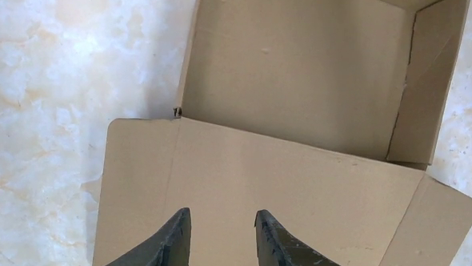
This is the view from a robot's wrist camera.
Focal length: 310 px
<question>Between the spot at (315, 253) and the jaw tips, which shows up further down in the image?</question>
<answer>The spot at (315, 253) is further down in the image.</answer>
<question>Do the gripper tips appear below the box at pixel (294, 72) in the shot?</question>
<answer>Yes.</answer>
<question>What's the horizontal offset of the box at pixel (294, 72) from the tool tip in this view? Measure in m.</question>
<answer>0.074 m right or so.</answer>
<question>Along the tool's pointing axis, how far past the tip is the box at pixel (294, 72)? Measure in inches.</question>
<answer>Still 9.0 in.</answer>
